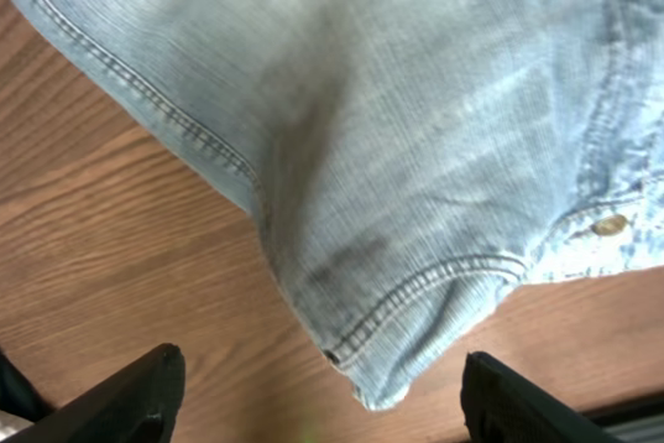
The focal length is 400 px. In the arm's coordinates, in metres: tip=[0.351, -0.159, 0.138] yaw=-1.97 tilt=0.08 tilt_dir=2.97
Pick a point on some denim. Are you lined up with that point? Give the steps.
Denim: at (428, 134)
Going straight down, the gripper lands at: (321, 150)
Gap right in the image ≈ 0.049 m
Gap up in the image ≈ 0.020 m
Image right, in the arm's axes = (cos(yaw), sin(yaw)) = (cos(-1.97), sin(-1.97)) = (-0.389, -0.921)
Image up, in the arm's axes = (-sin(yaw), cos(yaw)) = (0.921, -0.389)
Move = gap right × image right + gap up × image up = 0.049 × (-0.389, -0.921) + 0.020 × (0.921, -0.389) = (-0.001, -0.053) m
Goal = tip + move = (0.351, -0.159) + (-0.001, -0.053) = (0.350, -0.212) m
Distance to move = √((-0.001)² + (-0.053)²) = 0.053 m
Lined up (within 0.02 m)? 0.053 ≥ 0.02, so no
